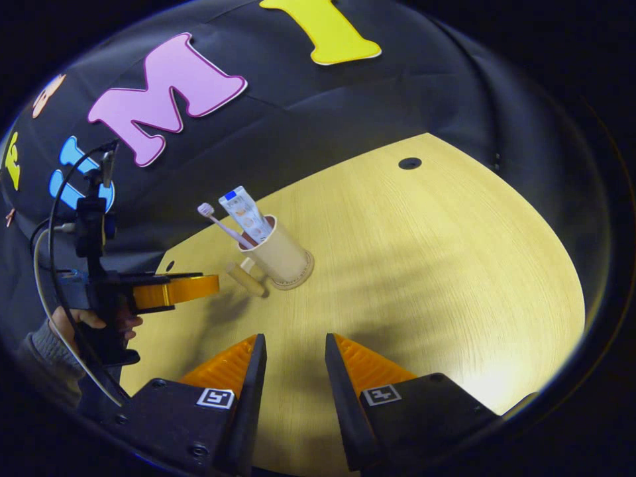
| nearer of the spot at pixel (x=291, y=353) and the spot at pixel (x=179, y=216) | spot at pixel (x=291, y=353) |
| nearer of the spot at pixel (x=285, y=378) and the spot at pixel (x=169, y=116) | spot at pixel (x=285, y=378) |
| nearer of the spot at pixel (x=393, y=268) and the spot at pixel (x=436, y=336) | spot at pixel (x=436, y=336) |
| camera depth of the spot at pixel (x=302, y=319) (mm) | 283 |
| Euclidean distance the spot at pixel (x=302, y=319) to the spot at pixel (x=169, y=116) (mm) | 544 |
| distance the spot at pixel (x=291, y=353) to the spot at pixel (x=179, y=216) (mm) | 588 |
